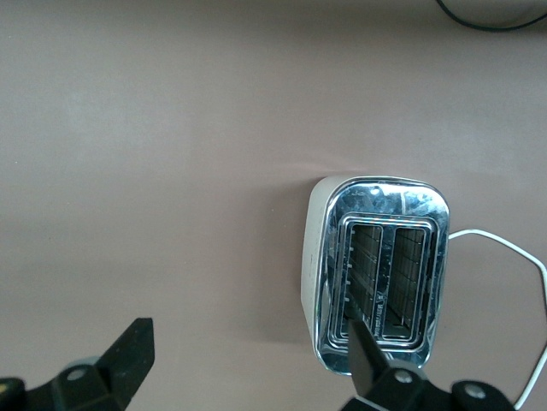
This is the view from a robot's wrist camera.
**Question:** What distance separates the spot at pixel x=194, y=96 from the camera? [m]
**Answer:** 0.540 meters

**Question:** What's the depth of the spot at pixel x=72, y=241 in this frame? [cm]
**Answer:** 56.0 centimeters

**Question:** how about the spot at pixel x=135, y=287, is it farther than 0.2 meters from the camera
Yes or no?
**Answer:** Yes

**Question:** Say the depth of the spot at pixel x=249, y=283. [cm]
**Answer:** 57.7 centimeters

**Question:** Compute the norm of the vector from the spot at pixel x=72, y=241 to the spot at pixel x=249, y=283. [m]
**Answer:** 0.311 meters

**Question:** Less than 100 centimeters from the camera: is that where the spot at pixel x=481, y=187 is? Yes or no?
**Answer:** Yes

